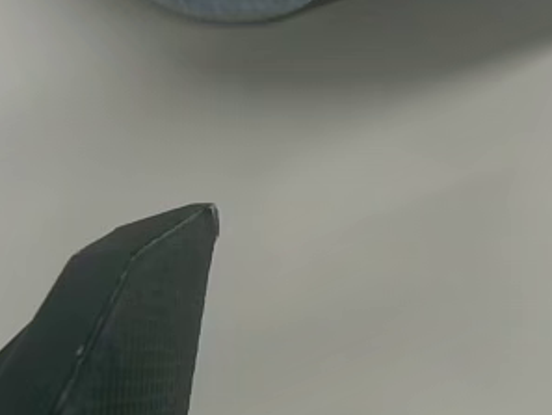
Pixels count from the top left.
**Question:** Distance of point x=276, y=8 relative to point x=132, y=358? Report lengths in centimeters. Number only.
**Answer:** 11

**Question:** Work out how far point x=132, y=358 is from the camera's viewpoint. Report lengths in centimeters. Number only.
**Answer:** 7

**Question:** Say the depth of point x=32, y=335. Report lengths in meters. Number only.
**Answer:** 0.07

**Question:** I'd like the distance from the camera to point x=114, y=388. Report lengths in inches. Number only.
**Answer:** 3

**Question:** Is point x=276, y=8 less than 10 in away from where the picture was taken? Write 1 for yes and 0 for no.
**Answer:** 1

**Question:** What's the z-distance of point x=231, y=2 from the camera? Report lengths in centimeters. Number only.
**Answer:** 16

